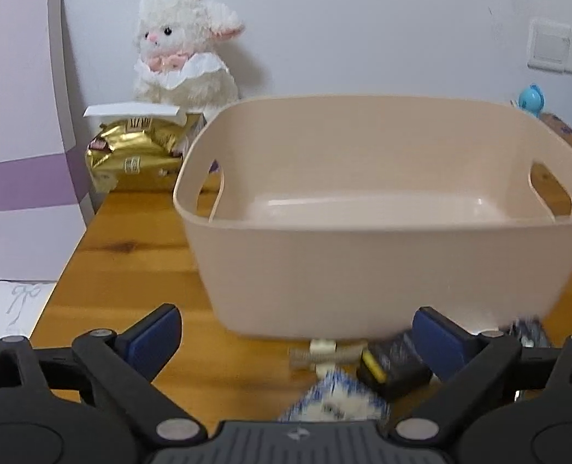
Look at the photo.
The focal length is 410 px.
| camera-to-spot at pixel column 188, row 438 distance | 6.0cm |
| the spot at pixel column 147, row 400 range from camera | 7.0cm |
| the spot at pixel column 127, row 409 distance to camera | 6.6cm |
